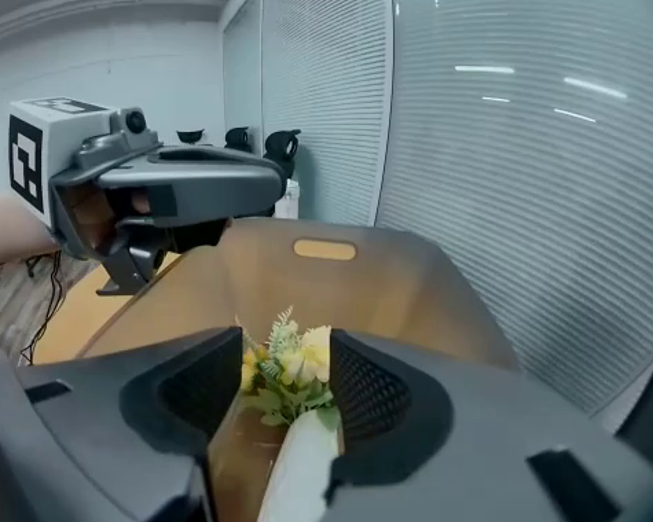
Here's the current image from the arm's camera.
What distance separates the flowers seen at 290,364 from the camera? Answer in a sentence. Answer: The z-distance from the camera to the flowers seen at 290,364 is 24.9 cm.
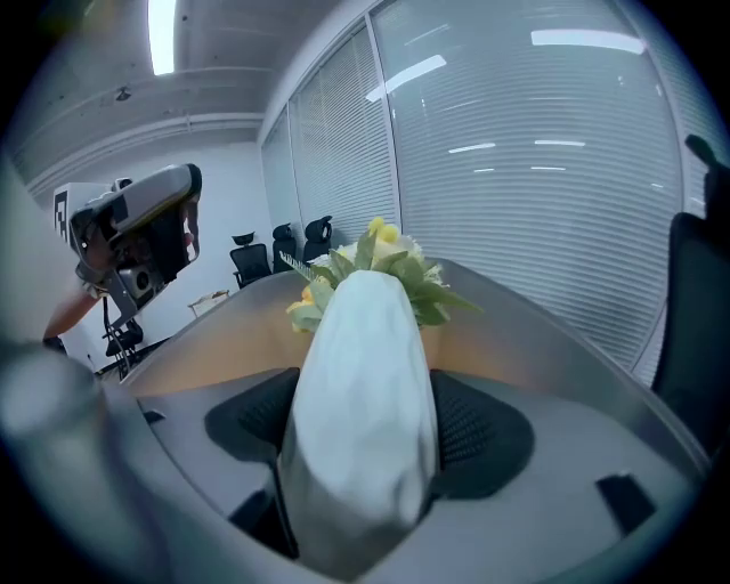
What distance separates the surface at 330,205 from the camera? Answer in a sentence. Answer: The z-distance from the camera to the surface at 330,205 is 110.9 cm.
